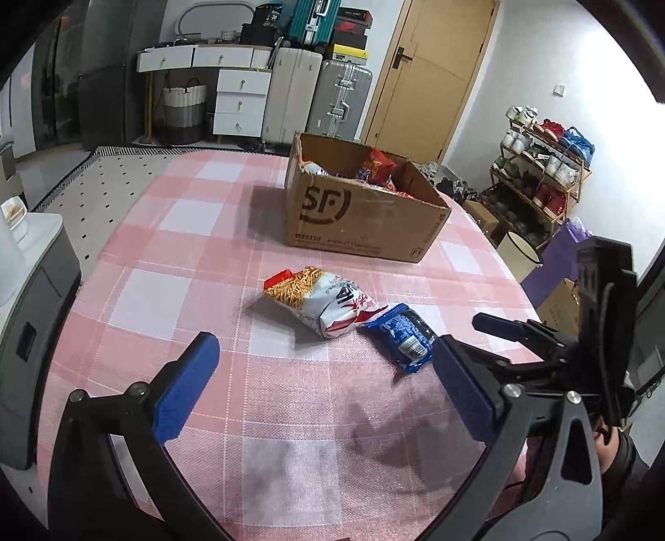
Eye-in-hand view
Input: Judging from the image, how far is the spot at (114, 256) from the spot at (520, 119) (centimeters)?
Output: 233.0 cm
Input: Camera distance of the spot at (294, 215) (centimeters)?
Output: 30.1 cm
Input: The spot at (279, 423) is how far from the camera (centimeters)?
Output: 17.9 cm
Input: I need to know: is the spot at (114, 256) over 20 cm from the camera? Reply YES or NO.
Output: YES
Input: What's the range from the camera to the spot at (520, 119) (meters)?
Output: 1.312 m
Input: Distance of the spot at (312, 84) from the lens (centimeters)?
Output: 140.5 cm
